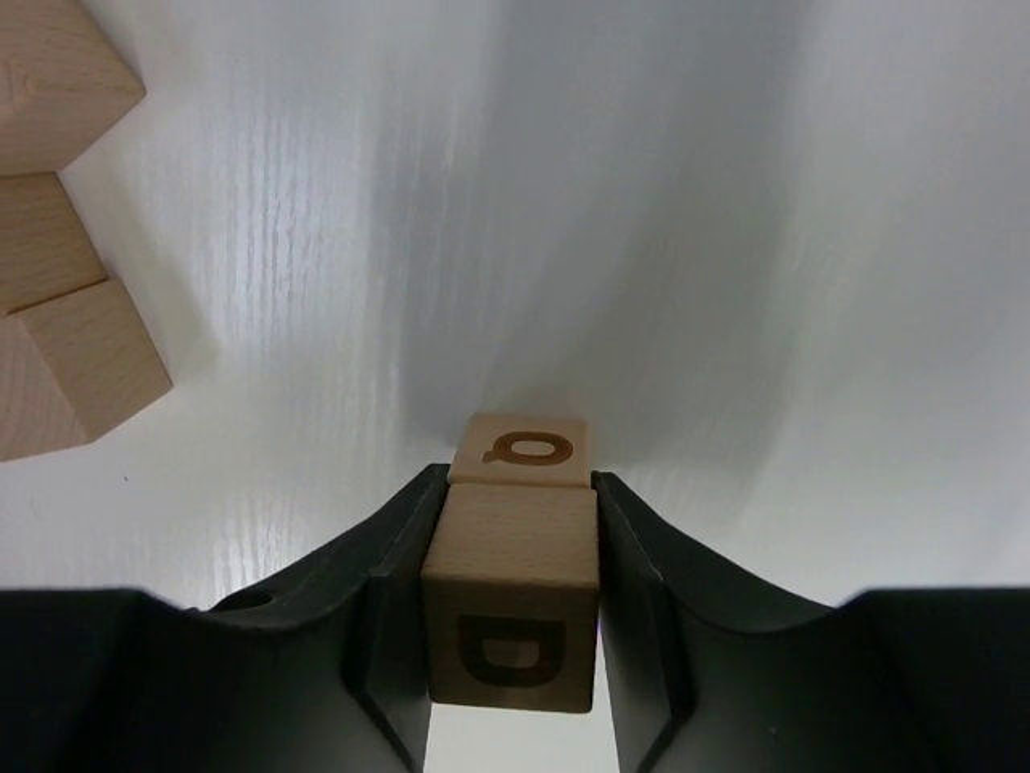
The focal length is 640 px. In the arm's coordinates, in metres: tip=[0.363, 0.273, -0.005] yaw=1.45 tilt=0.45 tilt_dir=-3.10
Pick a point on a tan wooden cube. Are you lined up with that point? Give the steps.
Tan wooden cube: pixel (509, 570)
Spot straight below the gripper: (514, 486)
Offset right in the image ≈ 0.003 m
Offset up in the image ≈ 0.010 m, ignoring height (the point only appears below the landing spot because of the viewpoint)
Image right, in the arm's axes = (cos(yaw), sin(yaw)) = (cos(1.45), sin(1.45)) = (0.121, 0.993)
Image up, in the arm's axes = (-sin(yaw), cos(yaw)) = (-0.993, 0.121)
Move = offset right * image right + offset up * image up = 0.003 * (0.121, 0.993) + 0.010 * (-0.993, 0.121) = (-0.010, 0.004) m
New position = tip + move = (0.363, 0.273) + (-0.010, 0.004) = (0.353, 0.277) m
Length of the move = sqrt((-0.010)^2 + 0.004^2) = 0.011 m
Lined up (within 0.02 m)? 0.011 < 0.02, so yes
